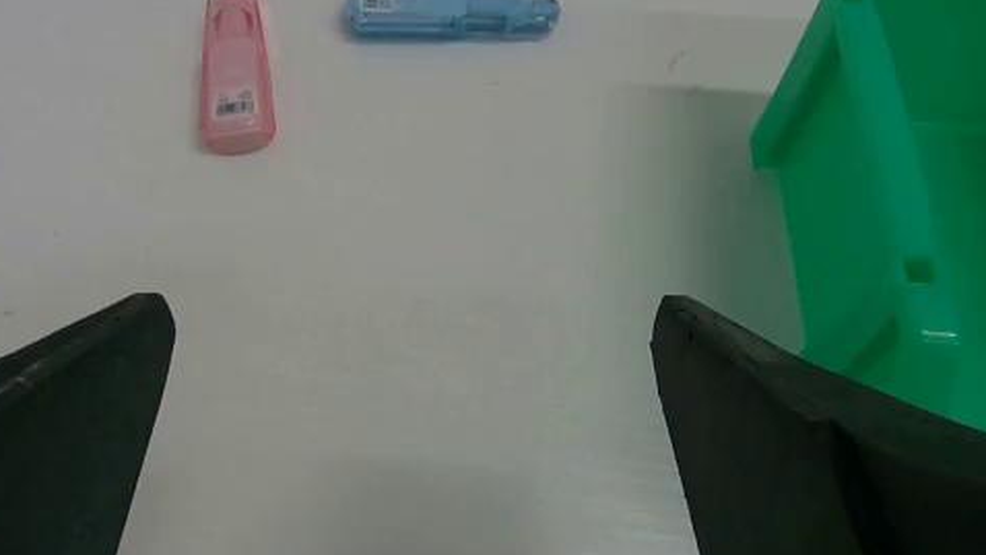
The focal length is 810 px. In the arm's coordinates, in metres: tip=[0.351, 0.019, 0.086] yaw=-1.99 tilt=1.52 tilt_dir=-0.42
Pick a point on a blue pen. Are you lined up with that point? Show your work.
Blue pen: pixel (384, 11)
Where the gripper would land, going straight down: (424, 481)
Error right in the image ≈ -0.017 m
Error up in the image ≈ 0.178 m
Image right, in the arm's axes = (cos(yaw), sin(yaw)) = (cos(-1.99), sin(-1.99)) = (-0.407, -0.913)
Image up, in the arm's axes = (-sin(yaw), cos(yaw)) = (0.913, -0.407)
Move = error right × image right + error up × image up = -0.017 × (-0.407, -0.913) + 0.178 × (0.913, -0.407) = (0.169, -0.057) m
Goal = tip + move = (0.351, 0.019) + (0.169, -0.057) = (0.520, -0.038) m
Length of the move = √(0.169² + (-0.057)²) = 0.178 m
Lined up (within 0.02 m)? 0.178 ≥ 0.02, so no
